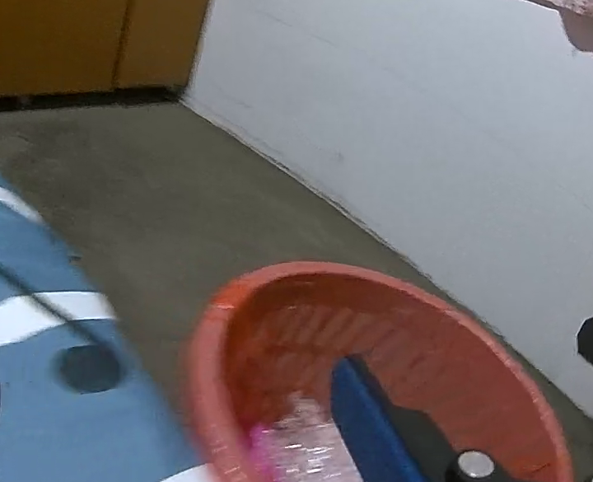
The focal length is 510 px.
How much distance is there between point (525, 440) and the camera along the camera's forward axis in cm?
34.0

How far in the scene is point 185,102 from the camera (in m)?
2.057

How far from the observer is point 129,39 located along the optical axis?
5.475 feet

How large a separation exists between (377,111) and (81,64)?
1.023 m

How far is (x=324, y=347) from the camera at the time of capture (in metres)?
0.423

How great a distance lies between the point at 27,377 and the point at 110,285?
86.0 centimetres

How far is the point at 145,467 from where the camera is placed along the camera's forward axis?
19.4 centimetres

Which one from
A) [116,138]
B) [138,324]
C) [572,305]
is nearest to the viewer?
[138,324]

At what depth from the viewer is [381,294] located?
0.414 m

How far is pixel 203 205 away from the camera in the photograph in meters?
1.432

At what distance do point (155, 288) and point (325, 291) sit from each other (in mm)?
746

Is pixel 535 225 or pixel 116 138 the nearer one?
pixel 535 225

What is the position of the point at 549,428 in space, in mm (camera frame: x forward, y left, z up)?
(327, -197, -134)

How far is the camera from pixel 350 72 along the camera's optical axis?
1.546 meters

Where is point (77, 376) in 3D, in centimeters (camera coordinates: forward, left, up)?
(21.8, 10.2, -6.6)

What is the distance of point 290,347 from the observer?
40.4 centimetres

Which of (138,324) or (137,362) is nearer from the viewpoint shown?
(137,362)

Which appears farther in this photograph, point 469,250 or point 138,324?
point 469,250

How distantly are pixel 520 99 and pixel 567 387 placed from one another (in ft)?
2.615

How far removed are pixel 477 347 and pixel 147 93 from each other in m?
1.918

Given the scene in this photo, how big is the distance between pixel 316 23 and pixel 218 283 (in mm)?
952

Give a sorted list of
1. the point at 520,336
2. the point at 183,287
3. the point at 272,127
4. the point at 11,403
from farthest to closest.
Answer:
the point at 272,127 > the point at 520,336 > the point at 183,287 > the point at 11,403

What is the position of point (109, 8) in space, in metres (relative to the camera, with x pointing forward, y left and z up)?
(1.530, 0.607, 0.812)
